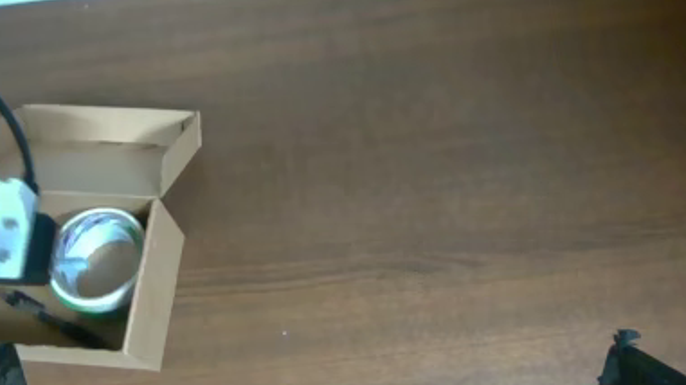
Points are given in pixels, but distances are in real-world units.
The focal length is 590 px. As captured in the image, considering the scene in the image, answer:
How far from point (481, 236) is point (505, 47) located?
0.24 m

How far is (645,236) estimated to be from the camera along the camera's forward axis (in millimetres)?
602

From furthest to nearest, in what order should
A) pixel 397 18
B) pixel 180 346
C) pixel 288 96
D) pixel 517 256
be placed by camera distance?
pixel 397 18 → pixel 288 96 → pixel 517 256 → pixel 180 346

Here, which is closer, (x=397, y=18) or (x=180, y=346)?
(x=180, y=346)

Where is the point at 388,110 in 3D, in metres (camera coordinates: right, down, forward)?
(0.050, -0.093, 0.659)

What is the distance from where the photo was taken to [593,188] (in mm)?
622

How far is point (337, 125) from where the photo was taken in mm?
650

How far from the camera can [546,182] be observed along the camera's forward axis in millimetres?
625

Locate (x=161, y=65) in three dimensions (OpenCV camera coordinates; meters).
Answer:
(-0.218, -0.152, 0.682)

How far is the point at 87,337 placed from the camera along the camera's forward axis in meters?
0.55

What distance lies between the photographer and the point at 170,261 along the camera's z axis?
1.784 ft

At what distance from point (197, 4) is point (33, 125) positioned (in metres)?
0.25

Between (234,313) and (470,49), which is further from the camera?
(470,49)

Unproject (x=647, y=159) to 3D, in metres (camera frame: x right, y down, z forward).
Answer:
(0.325, -0.036, 0.637)

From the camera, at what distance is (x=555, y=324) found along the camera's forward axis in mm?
565

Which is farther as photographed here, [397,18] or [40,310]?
[397,18]

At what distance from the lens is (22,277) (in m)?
0.34

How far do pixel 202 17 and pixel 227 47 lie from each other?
0.06 m

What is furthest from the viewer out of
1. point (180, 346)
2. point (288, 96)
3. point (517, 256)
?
point (288, 96)

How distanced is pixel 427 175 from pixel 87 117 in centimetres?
37.4

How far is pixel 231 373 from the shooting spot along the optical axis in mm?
541

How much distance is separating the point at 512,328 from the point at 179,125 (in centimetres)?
39.8

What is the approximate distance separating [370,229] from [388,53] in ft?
0.74
